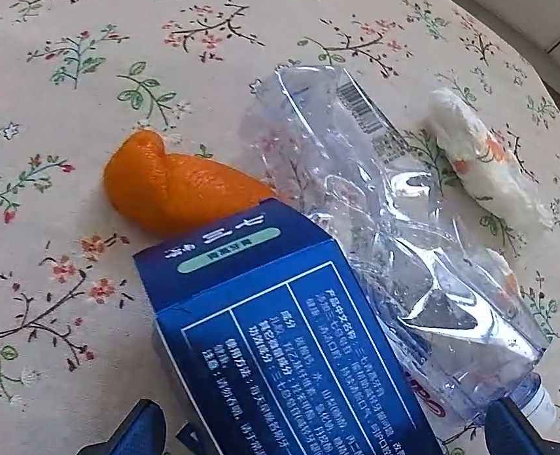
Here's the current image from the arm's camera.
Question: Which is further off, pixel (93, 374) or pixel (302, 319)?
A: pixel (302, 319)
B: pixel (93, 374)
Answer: B: pixel (93, 374)

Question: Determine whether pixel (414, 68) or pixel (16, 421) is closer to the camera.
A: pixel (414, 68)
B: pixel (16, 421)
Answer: B: pixel (16, 421)

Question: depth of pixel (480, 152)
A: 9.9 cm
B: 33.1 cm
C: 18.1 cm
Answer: C: 18.1 cm

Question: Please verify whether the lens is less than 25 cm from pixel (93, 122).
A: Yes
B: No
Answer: A: Yes

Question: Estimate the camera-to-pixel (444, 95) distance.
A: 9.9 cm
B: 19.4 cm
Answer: B: 19.4 cm

